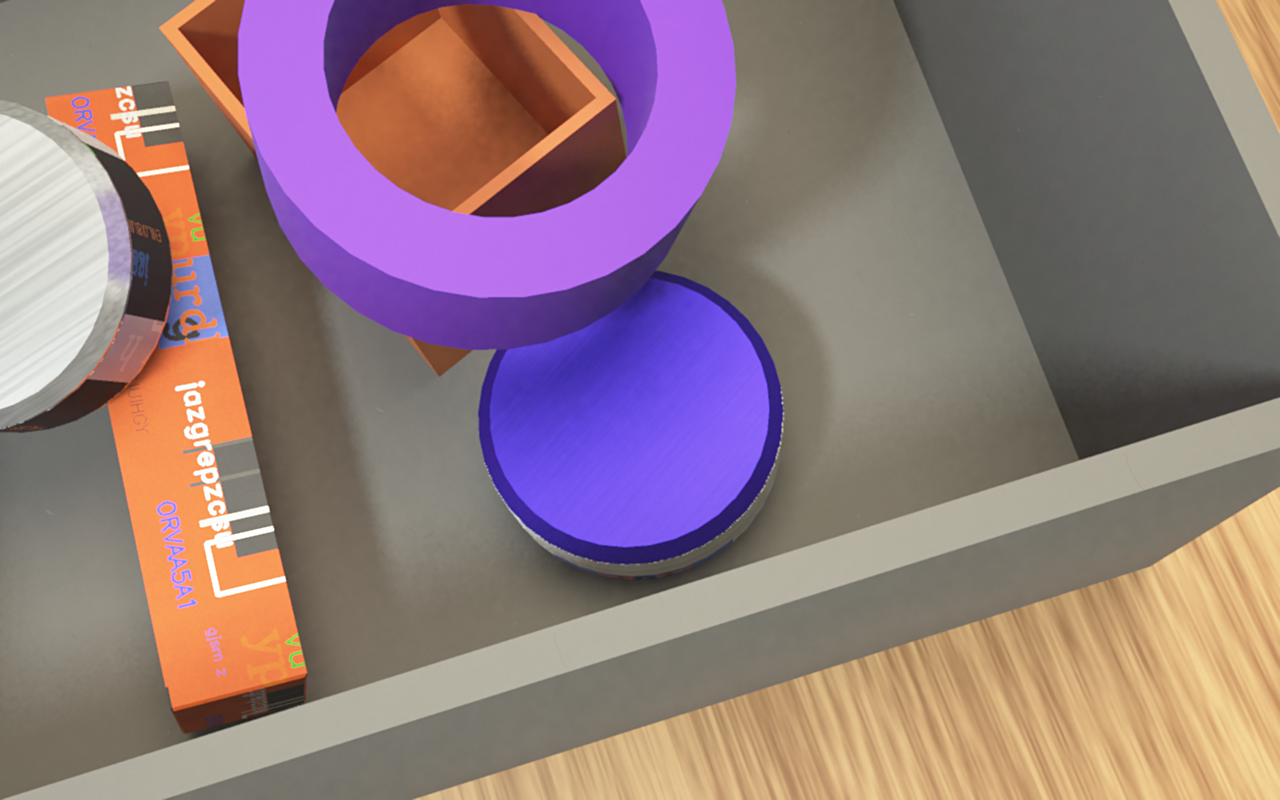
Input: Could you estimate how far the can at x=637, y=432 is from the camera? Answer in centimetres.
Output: 39.8
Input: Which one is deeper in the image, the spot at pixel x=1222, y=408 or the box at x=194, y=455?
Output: box at x=194, y=455
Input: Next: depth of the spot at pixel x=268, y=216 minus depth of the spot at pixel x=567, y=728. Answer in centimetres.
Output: 11.3
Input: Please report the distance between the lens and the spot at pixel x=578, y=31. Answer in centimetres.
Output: 38.3
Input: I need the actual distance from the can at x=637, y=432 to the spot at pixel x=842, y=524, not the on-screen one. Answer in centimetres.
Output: 7.0
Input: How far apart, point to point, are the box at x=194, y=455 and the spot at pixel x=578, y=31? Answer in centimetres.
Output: 15.3
